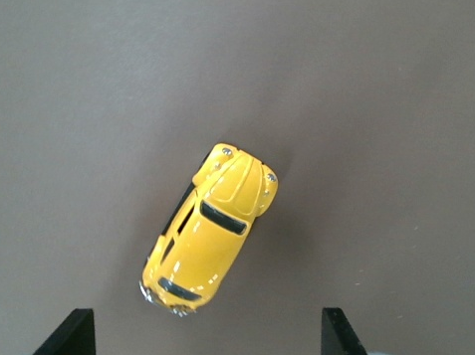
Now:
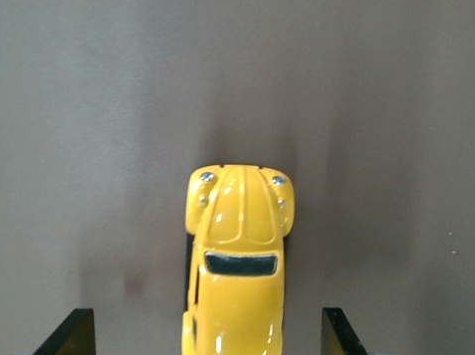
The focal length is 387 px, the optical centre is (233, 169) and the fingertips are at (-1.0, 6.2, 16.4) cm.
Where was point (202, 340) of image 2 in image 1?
[170, 257]
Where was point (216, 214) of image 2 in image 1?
[221, 179]
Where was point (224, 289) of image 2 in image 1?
[204, 229]
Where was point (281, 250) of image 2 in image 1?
[250, 223]
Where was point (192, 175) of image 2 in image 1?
[217, 145]
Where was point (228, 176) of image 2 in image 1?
[240, 158]
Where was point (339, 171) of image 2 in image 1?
[311, 191]
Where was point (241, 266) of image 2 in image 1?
[222, 220]
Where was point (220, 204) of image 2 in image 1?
[227, 174]
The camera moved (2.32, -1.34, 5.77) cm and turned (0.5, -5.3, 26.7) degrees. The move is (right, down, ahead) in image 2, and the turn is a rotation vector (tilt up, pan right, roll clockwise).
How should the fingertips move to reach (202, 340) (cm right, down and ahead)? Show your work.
Match in image 1: (170, 257)
Lens distortion: small
Without the rotation = (170, 257) rotated by (-0.5, 5.3, -26.7) degrees = (252, 271)
Shift in y = 271 - 340 = -69 px
Pixels from centre = 271 - 169 = 102 px
Depth = (focal length · move down - pixels from centre · move ahead) / shift = (387 · (-1.34) - 102 · 5.77) / (-69) = (-518.58 - 588.54) / (-69) = -1107.12 / (-69) = 16.0 cm
Right of the camera = (x - centre x) · depth / focal length = (202 - 233) · 16.0 / 387 = -1.3 cm
Down from the camera = (y - centre y) · depth / focal length = (340 - 169) · 16.0 / 387 = 7.1 cm
From the fingertips = (right, down, depth) - fingertips = (-1.3, 7.1, 16.0) - (-1.0, 6.2, 16.4) = (-0.3, 0.9, -0.4) cm
Between the fingers? yes
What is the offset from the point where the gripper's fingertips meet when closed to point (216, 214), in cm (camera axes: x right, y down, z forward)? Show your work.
Match in image 1: (221, 179)
Lens distortion: small
Without the rotation = (221, 179) rotated by (-0.5, 5.3, -26.7) degrees = (262, 178)
Shift in x = 262 - 216 = 46 px
Pixels from centre = 262 - 233 = 29 px
Depth = (focal length · move right - pixels from centre · move ahead) / shift = (387 · 2.32 - 29 · 5.77) / 46 = (897.84 - 167.33) / 46 = 730.51 / 46 = 15.9 cm
Right of the camera = (x - centre x) · depth / focal length = (216 - 233) · 15.9 / 387 = -0.7 cm
Down from the camera = (y - centre y) · depth / focal length = (214 - 169) · 15.9 / 387 = 1.8 cm
From the fingertips = (right, down, depth) - fingertips = (-0.7, 1.8, 15.9) - (-1.0, 6.2, 16.4) = (0.3, -4.4, -0.5) cm
Between the fingers? no
